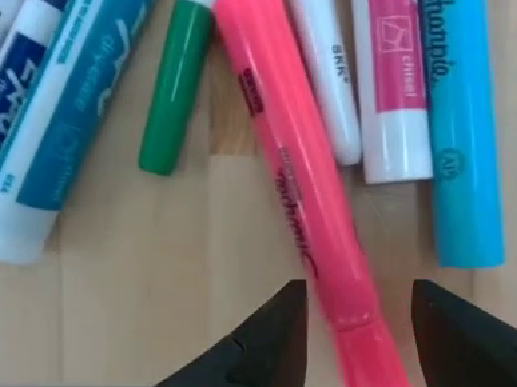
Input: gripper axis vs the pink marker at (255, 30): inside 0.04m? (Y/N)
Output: N
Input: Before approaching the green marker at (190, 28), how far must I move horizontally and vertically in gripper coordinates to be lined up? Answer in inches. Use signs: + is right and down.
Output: -1.7, -2.5
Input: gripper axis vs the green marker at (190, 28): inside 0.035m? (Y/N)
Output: N
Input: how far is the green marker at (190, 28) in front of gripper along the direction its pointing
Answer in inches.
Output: 1.1
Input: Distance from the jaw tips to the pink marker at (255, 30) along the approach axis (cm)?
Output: 2.3
